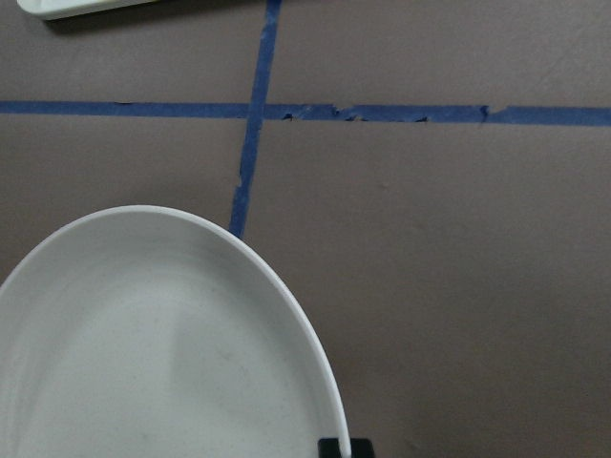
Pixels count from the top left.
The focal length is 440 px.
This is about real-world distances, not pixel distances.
- Checking: how far is the spot at (x=477, y=151) from the spot at (x=57, y=384)?
- The vector from the spot at (x=477, y=151) to the spot at (x=57, y=384) has a length of 24.3 centimetres.
- Checking: how far is the spot at (x=107, y=15) from the spot at (x=587, y=398)?
- The vector from the spot at (x=107, y=15) to the spot at (x=587, y=398) has a length of 36.3 centimetres.
- Checking: how far is the spot at (x=31, y=117) from the spot at (x=252, y=29)?
- The vector from the spot at (x=31, y=117) to the spot at (x=252, y=29) has a length of 16.8 centimetres.
